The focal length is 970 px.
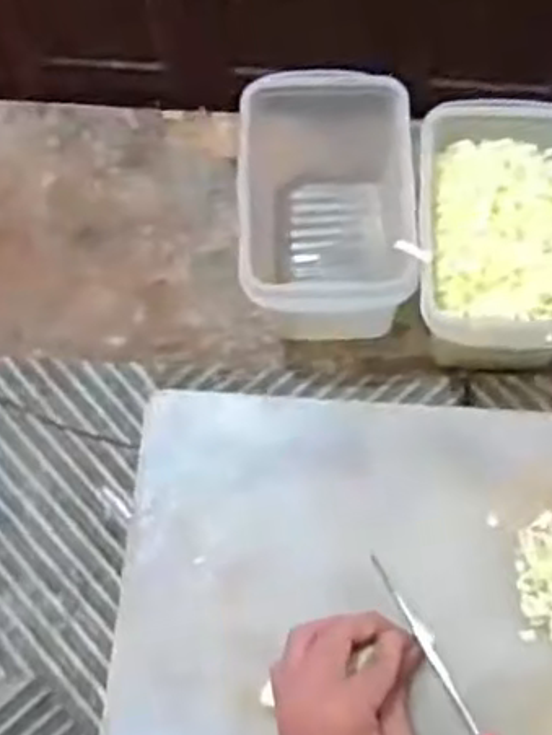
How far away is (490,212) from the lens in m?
0.593

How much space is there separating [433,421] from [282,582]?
0.138 metres

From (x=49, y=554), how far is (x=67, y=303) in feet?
0.578

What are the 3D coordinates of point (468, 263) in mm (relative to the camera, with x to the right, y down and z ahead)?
(116, -62, 580)

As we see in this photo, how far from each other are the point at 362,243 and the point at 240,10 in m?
0.932

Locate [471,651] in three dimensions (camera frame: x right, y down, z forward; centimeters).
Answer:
(11.6, 16.9, 56.2)

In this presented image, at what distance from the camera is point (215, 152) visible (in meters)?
0.713

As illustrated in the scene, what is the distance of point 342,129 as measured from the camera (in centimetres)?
68.8

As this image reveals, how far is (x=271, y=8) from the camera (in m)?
1.486

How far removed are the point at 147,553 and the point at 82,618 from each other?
5.4cm

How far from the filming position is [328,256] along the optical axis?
2.271 ft

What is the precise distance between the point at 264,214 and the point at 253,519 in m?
0.220

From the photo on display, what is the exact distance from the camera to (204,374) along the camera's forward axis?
2.145 ft

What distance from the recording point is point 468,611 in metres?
0.572

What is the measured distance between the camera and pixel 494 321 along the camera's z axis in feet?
1.812

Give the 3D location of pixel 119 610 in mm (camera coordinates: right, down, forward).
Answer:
(-93, 147, 590)

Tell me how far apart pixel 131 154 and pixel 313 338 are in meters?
0.197

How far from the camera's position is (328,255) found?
2.270 ft
